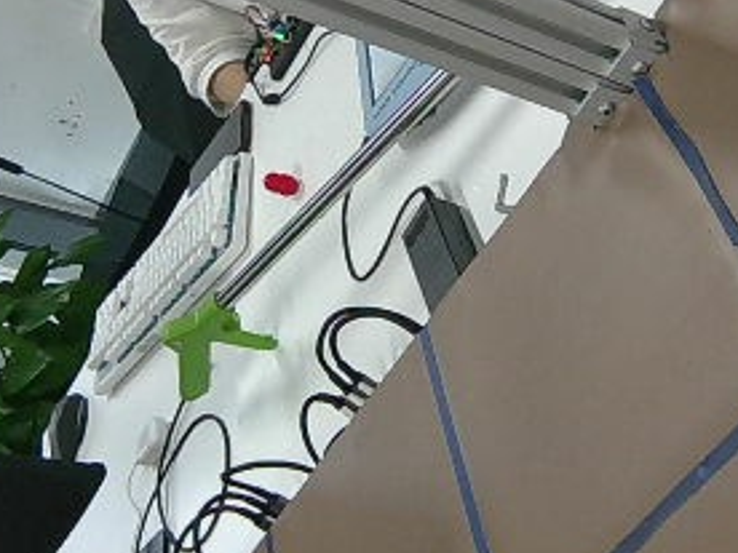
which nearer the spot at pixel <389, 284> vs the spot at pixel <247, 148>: The spot at pixel <389, 284>
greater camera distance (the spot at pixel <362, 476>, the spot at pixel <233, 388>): The spot at pixel <233, 388>
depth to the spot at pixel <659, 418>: 62.4 centimeters
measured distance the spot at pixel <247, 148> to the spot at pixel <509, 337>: 74.5 centimeters
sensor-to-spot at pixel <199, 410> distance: 137.1 centimeters
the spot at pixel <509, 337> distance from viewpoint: 75.5 centimeters
